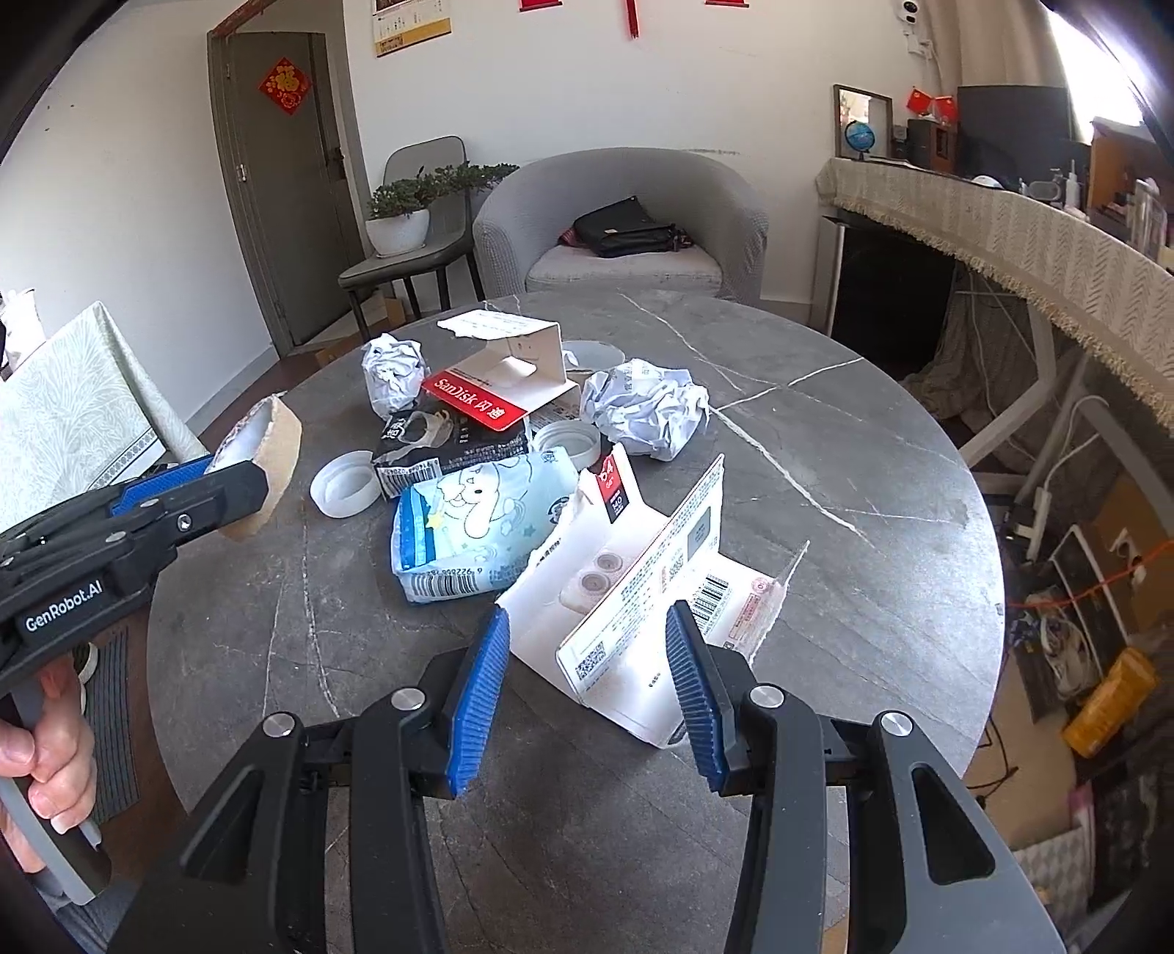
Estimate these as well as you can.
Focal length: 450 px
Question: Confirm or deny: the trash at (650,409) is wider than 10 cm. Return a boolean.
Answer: false

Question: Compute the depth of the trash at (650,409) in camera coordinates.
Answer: roughly 18.7 cm

